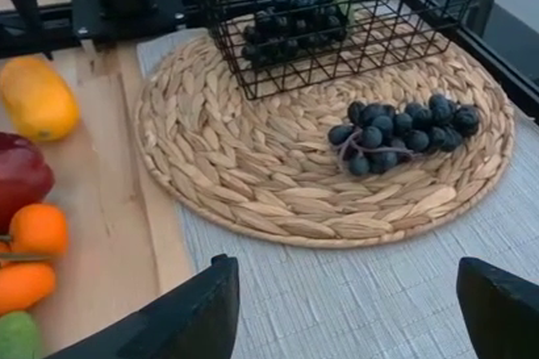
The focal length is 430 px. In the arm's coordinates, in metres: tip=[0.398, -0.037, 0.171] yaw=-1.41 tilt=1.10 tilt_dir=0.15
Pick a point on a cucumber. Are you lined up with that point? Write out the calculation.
Cucumber: at (12, 335)
Going straight down, the gripper lands: below the image
Error right in the image: about -0.180 m
Error up in the image: about 0.045 m
Image right, in the arm's axes = (cos(yaw), sin(yaw)) = (cos(-1.41), sin(-1.41)) = (0.160, -0.987)
Image up, in the arm's axes = (-sin(yaw), cos(yaw)) = (0.987, 0.160)
Move = error right * image right + error up * image up = -0.180 * (0.160, -0.987) + 0.045 * (0.987, 0.160) = (0.016, 0.185) m
Target = tip + move = (0.398, -0.037) + (0.016, 0.185) = (0.414, 0.148) m
Length of the move = sqrt(0.016^2 + 0.185^2) = 0.186 m
Lined up (within 0.02 m)? 0.186 >= 0.02, so no
